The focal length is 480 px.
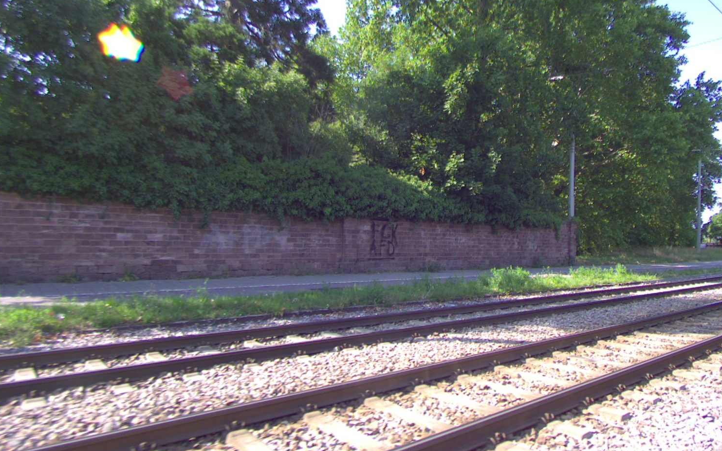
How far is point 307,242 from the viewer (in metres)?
16.2

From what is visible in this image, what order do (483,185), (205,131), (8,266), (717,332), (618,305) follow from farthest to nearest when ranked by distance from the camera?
(483,185), (205,131), (8,266), (618,305), (717,332)

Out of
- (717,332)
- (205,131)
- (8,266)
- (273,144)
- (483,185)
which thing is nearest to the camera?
(717,332)

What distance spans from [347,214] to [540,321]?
30.9 feet

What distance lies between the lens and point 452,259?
20.1 metres

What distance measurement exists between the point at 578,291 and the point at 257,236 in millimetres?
10055

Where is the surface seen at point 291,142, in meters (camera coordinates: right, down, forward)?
(-2.23, -2.59, 15.97)

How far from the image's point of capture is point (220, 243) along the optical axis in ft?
47.7

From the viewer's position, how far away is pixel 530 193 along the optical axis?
22978 millimetres

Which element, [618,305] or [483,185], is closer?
[618,305]

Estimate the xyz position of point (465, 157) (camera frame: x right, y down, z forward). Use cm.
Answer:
(499, -309, 2285)

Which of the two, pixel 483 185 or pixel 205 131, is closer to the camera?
pixel 205 131

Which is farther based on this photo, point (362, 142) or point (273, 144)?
point (362, 142)

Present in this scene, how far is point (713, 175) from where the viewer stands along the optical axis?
4855 centimetres

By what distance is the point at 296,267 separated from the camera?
15.8 m

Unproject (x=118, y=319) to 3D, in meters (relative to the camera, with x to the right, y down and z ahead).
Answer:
(-3.76, 1.41, 7.72)

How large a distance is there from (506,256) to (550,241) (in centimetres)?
409

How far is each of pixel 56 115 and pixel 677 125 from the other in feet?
93.6

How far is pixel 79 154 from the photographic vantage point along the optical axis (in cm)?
1200

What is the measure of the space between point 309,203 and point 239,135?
292cm

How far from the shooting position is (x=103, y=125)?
12389mm

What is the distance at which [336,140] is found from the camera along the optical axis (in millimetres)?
17411

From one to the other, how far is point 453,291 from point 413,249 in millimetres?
6891
